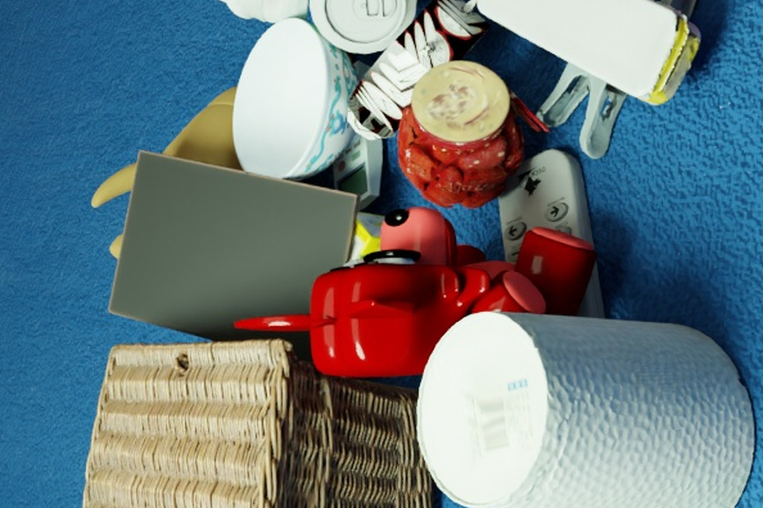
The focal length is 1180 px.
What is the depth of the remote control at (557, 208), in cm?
84.1
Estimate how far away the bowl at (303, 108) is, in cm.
102.2
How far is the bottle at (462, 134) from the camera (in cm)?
86.8
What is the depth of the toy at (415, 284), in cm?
76.6
